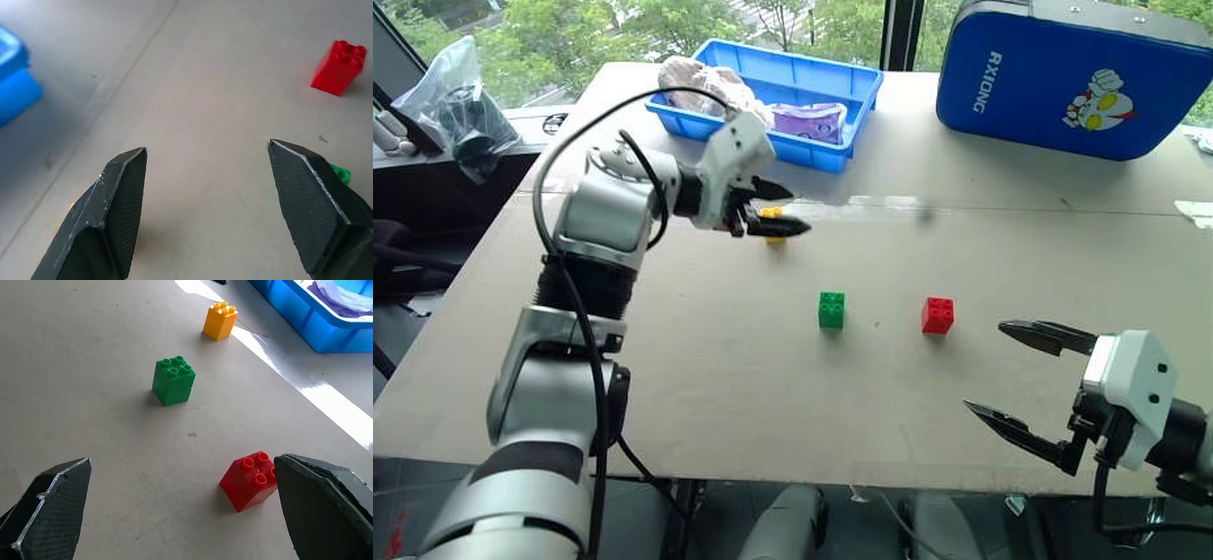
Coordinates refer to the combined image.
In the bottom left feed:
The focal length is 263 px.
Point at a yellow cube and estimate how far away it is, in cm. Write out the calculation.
Pixel: (219, 320)
Opposite edges: (206, 317), (234, 324)
Apparent size = √((234 - 206)² + (324 - 317)²) = 29 px
Actual size ≈ 4.1 cm
Depth = focal length · actual size / apparent size = 263 · 4.1 / 29 = 37.2 cm
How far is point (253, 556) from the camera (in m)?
0.19
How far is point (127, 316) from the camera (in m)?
0.37
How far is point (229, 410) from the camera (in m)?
0.28
